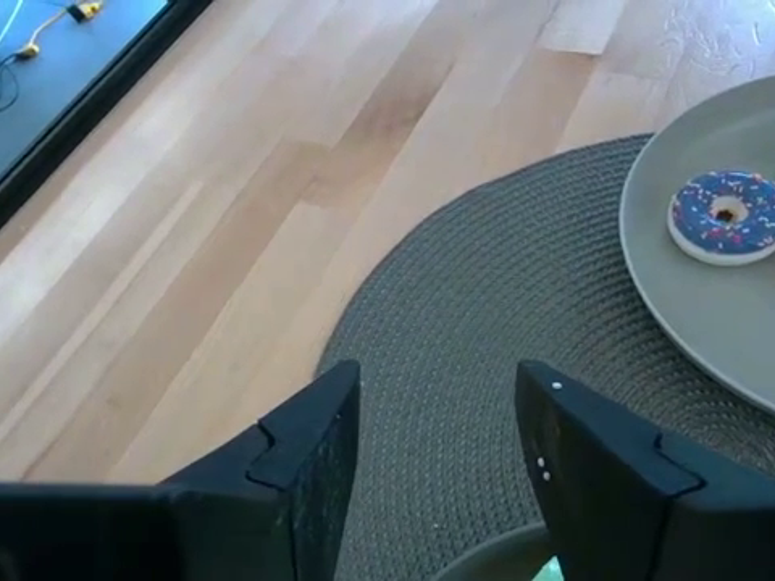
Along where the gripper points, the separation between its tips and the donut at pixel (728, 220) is 5.9 in.
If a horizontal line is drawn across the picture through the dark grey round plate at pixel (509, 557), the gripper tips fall above it.
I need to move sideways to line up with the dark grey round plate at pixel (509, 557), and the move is 1.7 in right.
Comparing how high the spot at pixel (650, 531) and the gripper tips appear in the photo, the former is lower.
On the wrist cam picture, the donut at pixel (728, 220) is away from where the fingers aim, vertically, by 0.2 in up.
